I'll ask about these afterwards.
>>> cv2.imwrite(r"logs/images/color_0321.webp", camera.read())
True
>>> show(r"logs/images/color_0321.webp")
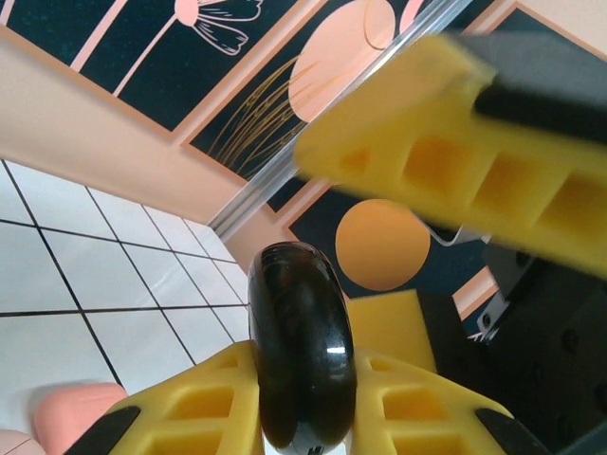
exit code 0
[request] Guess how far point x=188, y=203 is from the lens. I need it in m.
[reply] ~0.701 m.
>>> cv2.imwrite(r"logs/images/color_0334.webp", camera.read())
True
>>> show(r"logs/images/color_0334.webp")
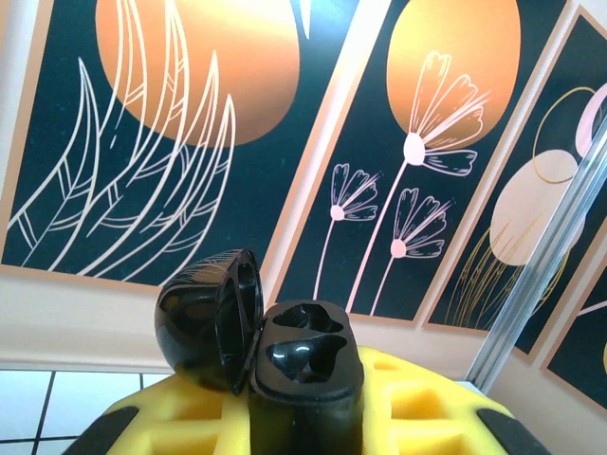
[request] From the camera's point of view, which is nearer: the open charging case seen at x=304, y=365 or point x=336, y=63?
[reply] The open charging case seen at x=304, y=365.
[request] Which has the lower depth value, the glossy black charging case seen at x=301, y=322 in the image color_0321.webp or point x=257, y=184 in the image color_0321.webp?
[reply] The glossy black charging case seen at x=301, y=322 in the image color_0321.webp.
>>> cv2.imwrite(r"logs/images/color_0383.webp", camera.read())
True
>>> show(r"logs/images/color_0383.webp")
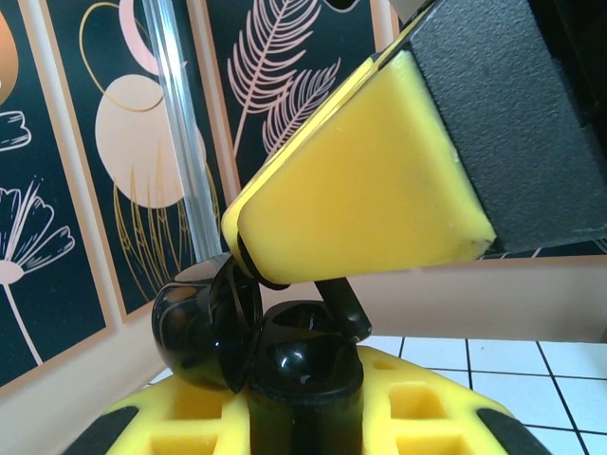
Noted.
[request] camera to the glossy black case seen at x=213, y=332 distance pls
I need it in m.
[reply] ~0.060 m.
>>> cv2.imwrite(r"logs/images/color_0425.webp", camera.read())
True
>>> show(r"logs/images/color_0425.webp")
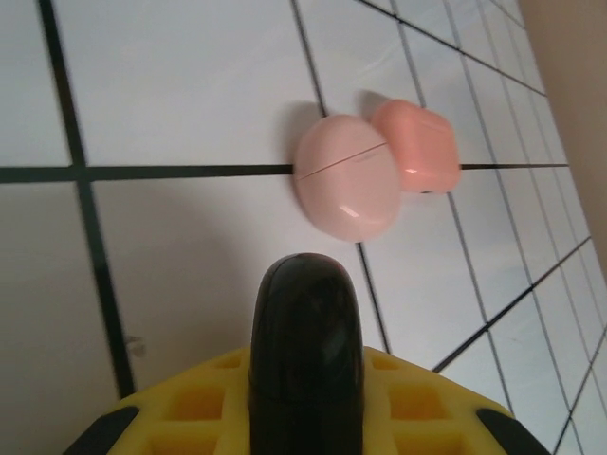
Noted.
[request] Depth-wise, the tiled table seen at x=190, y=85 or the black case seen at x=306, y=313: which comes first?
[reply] The black case.
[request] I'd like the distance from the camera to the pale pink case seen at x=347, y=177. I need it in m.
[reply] ~0.132 m.
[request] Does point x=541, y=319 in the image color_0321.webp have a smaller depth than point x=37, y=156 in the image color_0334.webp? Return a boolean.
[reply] True
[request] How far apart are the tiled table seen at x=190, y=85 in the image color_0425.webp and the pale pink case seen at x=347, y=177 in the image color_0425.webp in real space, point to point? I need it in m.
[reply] ~0.060 m.
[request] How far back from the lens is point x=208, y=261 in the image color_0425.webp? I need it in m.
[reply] ~0.110 m.
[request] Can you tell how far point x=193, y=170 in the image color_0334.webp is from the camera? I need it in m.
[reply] ~0.470 m.
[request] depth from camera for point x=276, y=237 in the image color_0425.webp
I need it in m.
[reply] ~0.129 m.
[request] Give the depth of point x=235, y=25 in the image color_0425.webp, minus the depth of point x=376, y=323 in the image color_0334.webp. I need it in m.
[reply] -0.559 m.
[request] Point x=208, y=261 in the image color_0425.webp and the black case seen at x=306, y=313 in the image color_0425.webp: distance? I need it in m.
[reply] ~0.054 m.
